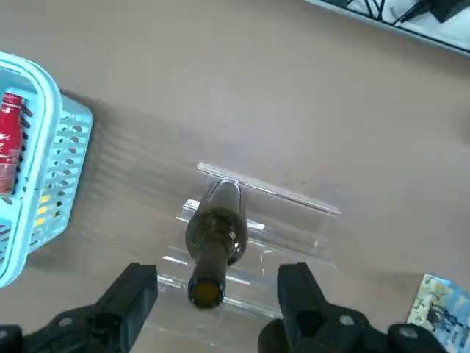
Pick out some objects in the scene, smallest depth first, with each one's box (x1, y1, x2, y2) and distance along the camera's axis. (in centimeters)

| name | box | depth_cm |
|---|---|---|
| light blue plastic basket | [0, 52, 93, 288] | 42.6 |
| red bottle | [0, 93, 23, 196] | 49.6 |

